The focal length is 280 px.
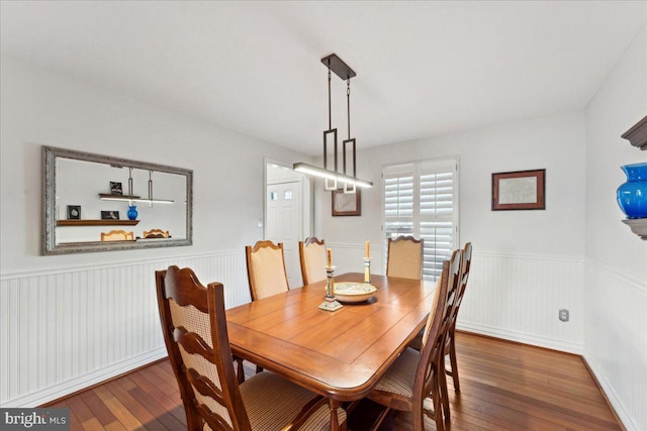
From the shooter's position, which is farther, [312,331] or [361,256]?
[361,256]

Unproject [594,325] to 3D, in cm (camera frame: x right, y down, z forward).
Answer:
(231, 94, 241)

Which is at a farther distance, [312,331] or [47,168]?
[47,168]

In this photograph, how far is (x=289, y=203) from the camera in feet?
15.9

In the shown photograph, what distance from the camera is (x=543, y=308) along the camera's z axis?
9.54 feet

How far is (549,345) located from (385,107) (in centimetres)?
290

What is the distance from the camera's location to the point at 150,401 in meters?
2.06

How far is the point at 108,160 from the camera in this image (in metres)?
2.36

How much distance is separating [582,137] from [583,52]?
1.28 m

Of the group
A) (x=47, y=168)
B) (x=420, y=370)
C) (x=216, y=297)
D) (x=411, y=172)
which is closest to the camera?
(x=216, y=297)

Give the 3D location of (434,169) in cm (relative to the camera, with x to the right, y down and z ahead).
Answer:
(139, -58, 356)

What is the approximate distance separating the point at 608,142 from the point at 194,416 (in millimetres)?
3182

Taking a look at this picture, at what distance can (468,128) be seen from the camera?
331cm

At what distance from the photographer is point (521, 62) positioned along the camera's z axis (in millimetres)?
1938

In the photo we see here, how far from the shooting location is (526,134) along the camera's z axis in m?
3.01

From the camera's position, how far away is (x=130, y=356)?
8.14 feet

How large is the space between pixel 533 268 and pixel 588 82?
1772 millimetres

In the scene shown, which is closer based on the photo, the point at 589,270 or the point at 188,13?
the point at 188,13

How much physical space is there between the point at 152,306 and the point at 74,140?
5.04ft

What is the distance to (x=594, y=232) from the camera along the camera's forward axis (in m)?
2.43

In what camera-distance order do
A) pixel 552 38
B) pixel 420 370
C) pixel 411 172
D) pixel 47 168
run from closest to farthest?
pixel 420 370, pixel 552 38, pixel 47 168, pixel 411 172

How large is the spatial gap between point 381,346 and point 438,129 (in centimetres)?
285

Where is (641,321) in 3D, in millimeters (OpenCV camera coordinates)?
(1804, 602, 1608)
